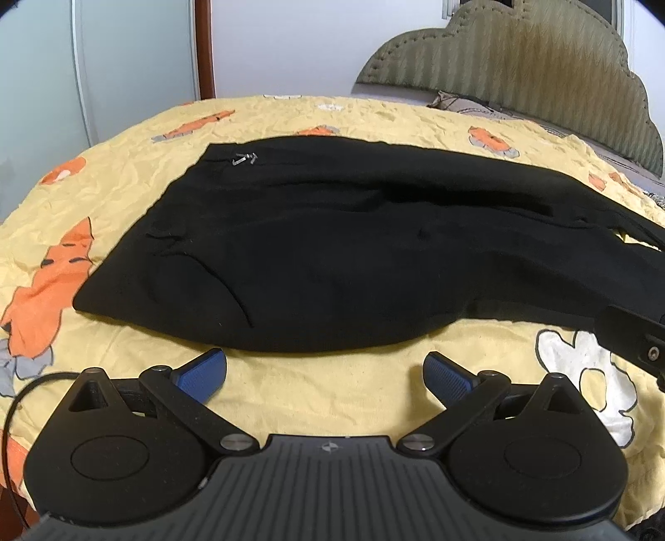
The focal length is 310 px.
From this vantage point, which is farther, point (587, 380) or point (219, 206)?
point (219, 206)

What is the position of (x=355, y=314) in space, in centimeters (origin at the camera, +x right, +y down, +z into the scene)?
(1.5, 1.8, 17.5)

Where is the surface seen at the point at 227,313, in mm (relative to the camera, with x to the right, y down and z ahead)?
(-60, 18, 180)

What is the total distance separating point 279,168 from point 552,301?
291mm

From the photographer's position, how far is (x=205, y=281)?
196 mm

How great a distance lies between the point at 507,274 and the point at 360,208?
0.468ft

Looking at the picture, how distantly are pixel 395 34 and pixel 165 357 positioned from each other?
1.588 metres

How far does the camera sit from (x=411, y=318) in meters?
0.170

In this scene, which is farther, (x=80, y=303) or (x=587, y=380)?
(x=80, y=303)

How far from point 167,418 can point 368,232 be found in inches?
7.56

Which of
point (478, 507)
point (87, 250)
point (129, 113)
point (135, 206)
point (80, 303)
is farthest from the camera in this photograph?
point (129, 113)

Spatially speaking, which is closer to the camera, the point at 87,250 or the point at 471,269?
the point at 471,269

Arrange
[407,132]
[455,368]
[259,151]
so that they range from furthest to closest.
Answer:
1. [407,132]
2. [259,151]
3. [455,368]

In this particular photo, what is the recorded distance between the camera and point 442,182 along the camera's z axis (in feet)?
0.955

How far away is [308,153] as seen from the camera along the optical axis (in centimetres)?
35.4

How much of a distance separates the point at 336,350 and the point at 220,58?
5.589 ft

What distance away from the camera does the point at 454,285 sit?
0.182m

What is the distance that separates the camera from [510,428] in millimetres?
60

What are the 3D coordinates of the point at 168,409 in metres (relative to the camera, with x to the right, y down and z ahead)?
(-0.043, 0.034, 0.070)

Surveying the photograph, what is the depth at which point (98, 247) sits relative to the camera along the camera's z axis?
0.751 feet

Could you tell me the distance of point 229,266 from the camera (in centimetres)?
20.4

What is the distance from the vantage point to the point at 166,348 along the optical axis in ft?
0.533

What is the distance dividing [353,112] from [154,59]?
0.994 metres
